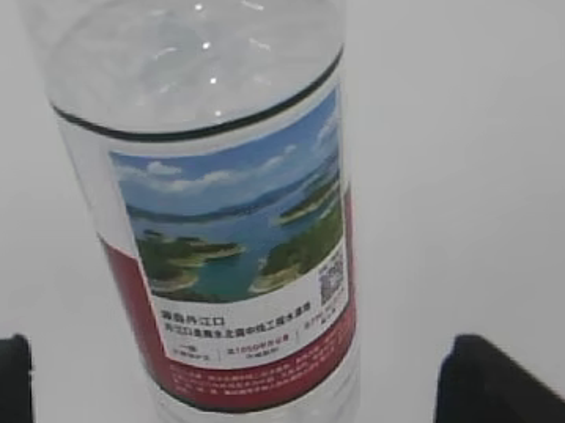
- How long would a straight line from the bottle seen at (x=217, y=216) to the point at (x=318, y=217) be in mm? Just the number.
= 25
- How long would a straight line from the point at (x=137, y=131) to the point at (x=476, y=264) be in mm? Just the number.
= 172
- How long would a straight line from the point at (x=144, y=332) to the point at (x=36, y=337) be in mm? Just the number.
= 97
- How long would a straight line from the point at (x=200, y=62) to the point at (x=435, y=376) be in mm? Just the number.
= 149
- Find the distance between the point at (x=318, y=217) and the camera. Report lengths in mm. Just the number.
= 167
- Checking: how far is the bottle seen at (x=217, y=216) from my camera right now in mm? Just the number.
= 154
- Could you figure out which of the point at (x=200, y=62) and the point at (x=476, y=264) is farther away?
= point at (x=476, y=264)
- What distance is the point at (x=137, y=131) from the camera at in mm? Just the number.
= 142
